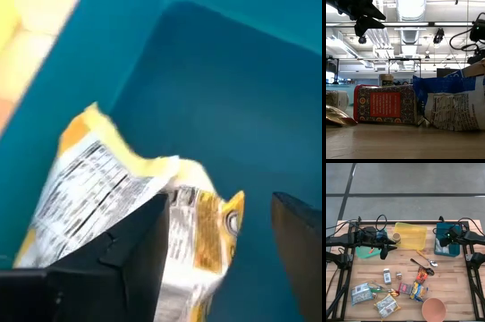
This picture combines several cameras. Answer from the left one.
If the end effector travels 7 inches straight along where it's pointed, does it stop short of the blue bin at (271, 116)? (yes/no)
No
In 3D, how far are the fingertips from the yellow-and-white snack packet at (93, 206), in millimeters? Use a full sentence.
From the fingertips, the distance to the yellow-and-white snack packet at (93, 206) comes to 66 millimeters.
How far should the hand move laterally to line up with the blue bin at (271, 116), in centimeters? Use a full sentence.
Compared with the fingertips, the blue bin at (271, 116) sits off to the side by 3.7 centimeters right.
